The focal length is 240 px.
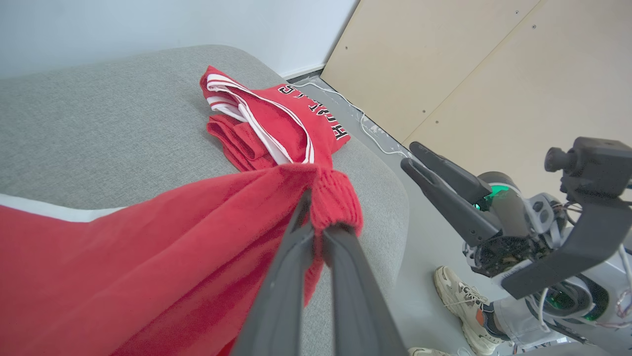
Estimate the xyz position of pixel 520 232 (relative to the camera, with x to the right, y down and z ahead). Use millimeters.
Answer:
(139, 42, 158)

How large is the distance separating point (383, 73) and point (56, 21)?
3.262 feet

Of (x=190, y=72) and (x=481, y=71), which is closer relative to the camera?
(x=190, y=72)

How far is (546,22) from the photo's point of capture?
26.61 inches

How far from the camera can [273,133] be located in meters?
0.321

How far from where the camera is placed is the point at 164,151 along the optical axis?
0.278 meters

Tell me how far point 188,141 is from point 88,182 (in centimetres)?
11.1

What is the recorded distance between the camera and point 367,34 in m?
1.003

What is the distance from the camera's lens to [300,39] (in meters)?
0.857

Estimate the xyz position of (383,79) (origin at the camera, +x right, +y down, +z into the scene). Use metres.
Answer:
(0.297, -0.395, 1.038)

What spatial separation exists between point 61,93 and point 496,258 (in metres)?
0.480

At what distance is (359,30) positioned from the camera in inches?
40.15

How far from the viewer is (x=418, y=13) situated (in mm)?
861

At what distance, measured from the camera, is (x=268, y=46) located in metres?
0.734

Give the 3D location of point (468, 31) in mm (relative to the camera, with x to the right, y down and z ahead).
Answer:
(524, -473, 798)

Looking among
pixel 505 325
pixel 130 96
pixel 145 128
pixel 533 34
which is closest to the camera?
pixel 145 128

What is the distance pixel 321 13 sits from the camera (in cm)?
84.5

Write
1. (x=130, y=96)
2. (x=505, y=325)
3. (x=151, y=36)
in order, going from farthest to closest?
(x=151, y=36)
(x=505, y=325)
(x=130, y=96)

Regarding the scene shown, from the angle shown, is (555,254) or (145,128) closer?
(555,254)

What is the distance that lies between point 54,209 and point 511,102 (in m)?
1.125

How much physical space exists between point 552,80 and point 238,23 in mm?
948

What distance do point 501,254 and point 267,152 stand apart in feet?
0.830
